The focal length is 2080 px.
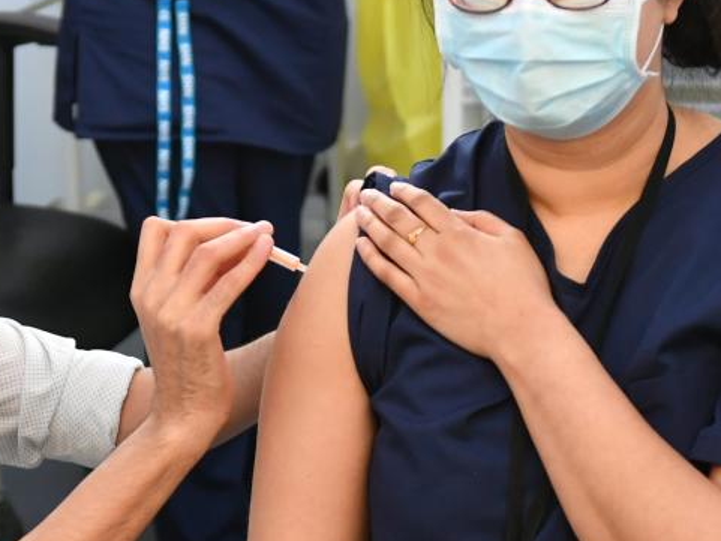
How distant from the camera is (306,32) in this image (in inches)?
114

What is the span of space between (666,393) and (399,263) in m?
0.22

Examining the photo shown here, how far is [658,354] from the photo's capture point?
4.94 feet

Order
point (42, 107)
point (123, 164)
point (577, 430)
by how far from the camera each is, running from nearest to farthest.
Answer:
point (577, 430) → point (123, 164) → point (42, 107)

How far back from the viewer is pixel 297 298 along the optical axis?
1.63 meters

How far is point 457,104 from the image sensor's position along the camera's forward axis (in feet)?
10.8

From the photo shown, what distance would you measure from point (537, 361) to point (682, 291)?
0.45ft

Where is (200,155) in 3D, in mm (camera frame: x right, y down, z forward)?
(-222, -160, 2881)

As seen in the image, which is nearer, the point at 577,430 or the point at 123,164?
the point at 577,430

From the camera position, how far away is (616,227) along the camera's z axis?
1.59 meters

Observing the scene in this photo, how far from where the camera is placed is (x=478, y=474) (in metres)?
1.51

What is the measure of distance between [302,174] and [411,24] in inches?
23.3

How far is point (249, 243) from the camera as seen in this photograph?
156cm

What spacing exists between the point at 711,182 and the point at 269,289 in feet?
4.75

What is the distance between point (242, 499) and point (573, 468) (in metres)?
1.58

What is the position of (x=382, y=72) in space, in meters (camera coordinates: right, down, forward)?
(0.04, -0.34, 3.62)

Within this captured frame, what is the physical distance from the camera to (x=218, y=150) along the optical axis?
114 inches

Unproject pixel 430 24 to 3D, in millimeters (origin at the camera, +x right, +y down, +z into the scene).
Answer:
(59, -206, 1759)

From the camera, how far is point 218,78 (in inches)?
112

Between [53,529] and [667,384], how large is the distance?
46 cm

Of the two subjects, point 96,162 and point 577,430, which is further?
point 96,162

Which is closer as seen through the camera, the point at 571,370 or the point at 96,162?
the point at 571,370

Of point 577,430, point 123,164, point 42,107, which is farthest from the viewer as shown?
point 42,107
